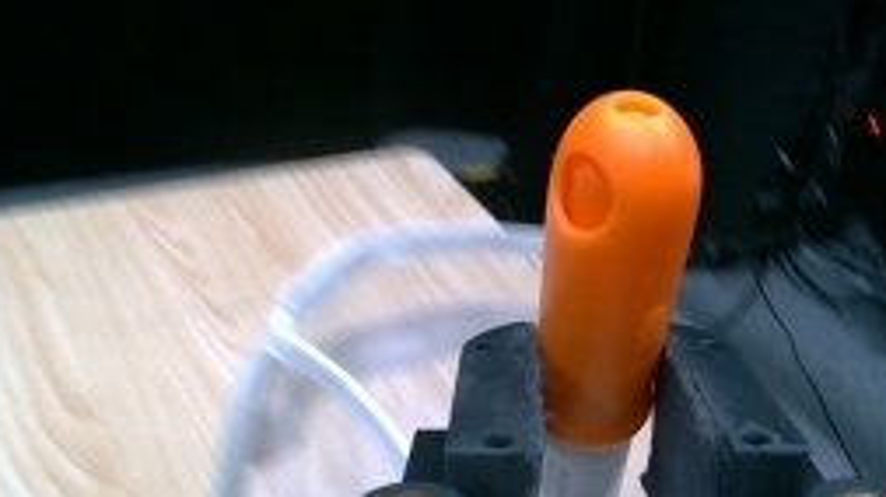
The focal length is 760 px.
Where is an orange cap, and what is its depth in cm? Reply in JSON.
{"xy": [628, 166], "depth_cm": 8.2}
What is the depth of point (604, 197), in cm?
8.6
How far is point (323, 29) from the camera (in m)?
1.400
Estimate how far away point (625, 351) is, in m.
0.095
